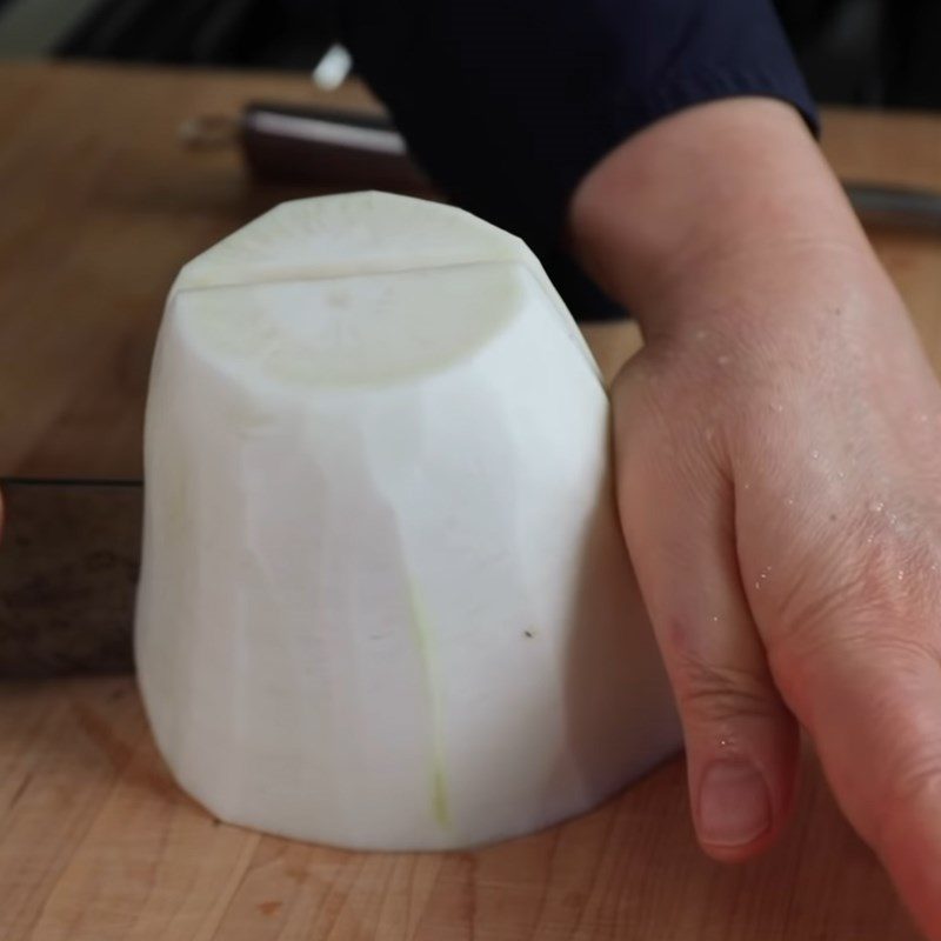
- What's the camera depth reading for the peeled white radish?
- About 44.4cm.
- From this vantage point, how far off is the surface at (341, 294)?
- About 45.8cm.
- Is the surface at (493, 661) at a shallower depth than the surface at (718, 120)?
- Yes.
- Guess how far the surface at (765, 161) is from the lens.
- About 55.0cm.
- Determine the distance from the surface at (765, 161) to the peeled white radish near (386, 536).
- About 15.9cm.
